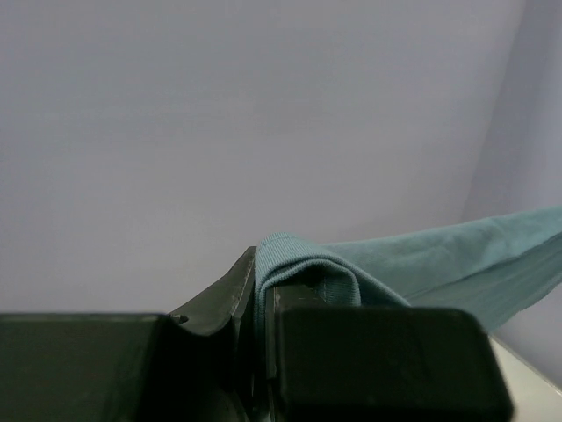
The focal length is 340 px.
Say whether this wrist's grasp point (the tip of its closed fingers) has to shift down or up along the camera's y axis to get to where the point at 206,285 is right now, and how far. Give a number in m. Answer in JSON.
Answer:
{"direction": "down", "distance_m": 0.139}

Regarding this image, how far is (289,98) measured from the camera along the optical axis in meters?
0.668

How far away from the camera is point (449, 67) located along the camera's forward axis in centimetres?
77.6

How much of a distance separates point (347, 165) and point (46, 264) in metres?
0.642

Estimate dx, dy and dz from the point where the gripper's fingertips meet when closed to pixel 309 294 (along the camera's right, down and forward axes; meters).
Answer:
(0.014, 0.004, -0.057)

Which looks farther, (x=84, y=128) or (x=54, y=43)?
(x=84, y=128)

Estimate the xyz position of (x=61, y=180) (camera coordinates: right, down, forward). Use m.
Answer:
(-0.367, -0.061, 0.578)

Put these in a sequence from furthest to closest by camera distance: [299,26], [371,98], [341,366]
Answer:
[371,98] > [299,26] > [341,366]

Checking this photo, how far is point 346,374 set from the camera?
0.030 metres

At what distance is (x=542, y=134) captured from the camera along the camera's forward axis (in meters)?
0.787

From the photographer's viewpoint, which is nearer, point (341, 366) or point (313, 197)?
point (341, 366)

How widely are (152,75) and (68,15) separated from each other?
0.131 metres

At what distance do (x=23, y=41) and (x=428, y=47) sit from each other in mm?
740

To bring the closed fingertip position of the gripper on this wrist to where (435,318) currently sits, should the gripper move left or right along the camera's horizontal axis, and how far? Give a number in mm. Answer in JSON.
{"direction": "right", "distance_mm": 21}

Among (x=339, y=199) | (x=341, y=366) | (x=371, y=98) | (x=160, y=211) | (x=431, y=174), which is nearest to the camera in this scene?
(x=341, y=366)

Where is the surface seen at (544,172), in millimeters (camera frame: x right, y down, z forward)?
(626, -103, 794)

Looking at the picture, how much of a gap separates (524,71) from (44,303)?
3.821ft

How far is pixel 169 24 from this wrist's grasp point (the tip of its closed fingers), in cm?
52.9

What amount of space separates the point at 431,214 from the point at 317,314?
40.47 inches

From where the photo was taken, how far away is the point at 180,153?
2.081 ft

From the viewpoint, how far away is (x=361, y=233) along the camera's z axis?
89.6 cm

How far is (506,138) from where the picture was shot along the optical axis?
86.4 centimetres

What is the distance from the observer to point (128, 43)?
1.730 feet

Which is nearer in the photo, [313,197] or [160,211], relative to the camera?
[160,211]

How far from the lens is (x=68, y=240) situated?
2.051 feet

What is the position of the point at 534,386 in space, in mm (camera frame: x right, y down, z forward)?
(608, 401, 803)

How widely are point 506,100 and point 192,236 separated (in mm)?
832
